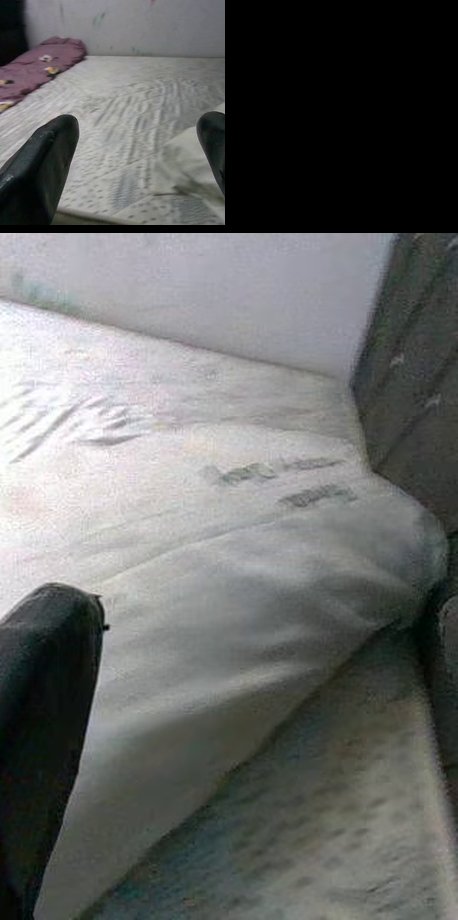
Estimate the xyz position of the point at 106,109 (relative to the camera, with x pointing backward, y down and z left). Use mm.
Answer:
(-764, -14, 22)

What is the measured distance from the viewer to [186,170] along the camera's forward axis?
381mm

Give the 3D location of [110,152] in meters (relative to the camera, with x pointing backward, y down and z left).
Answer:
(-0.532, 0.112, 0.005)

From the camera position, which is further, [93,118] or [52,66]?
[52,66]

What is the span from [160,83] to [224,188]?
92.0cm

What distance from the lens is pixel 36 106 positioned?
83.3 cm

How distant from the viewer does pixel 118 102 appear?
811 millimetres

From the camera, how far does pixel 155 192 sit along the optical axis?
16.01 inches

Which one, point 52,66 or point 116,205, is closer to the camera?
point 116,205

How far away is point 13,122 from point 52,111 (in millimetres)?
143

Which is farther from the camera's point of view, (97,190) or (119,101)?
(119,101)

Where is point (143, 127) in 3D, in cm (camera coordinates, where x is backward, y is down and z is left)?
(-62.7, 5.0, -10.3)

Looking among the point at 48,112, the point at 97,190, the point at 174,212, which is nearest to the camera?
the point at 174,212

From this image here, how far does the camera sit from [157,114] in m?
0.699

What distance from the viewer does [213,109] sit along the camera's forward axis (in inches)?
27.81

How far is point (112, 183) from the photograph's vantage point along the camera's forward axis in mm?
441

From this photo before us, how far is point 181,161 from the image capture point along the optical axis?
0.393m

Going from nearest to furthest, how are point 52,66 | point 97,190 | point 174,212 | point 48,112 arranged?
point 174,212, point 97,190, point 48,112, point 52,66

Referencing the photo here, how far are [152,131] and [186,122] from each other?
133 mm

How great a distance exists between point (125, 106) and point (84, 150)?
0.287m

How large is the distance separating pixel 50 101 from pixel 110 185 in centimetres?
55.5

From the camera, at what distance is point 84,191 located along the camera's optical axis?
42.9 centimetres

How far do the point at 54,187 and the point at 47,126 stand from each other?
0.024 metres
